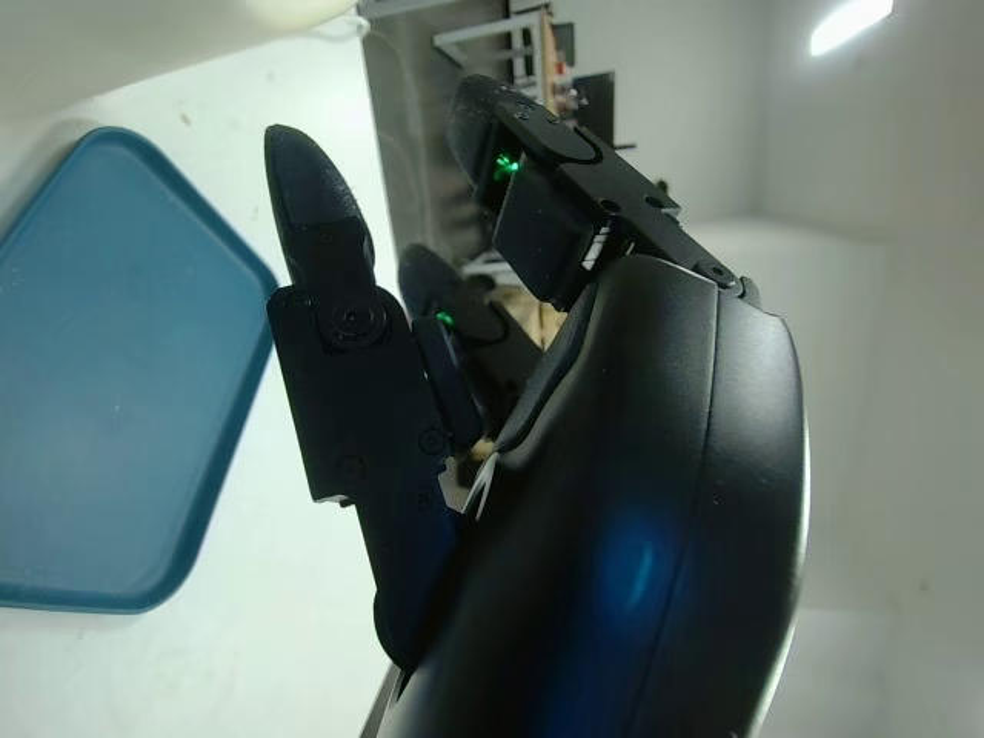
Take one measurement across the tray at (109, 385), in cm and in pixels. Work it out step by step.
Actual size ≈ 26.2 cm
Opposite edges: (138, 136), (138, 612)
Apparent size = 612 − 136 = 476 px
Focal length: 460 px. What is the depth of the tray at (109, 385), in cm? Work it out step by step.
Depth = focal length × actual size / apparent size = 460 × 26.2 / 476 = 25.3 cm
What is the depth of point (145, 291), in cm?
26.0
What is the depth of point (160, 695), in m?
0.264
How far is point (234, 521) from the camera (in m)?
0.322
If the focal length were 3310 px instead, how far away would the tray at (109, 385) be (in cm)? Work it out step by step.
Depth = focal length × actual size / apparent size = 3310 × 26.2 / 476 = 182.2 cm
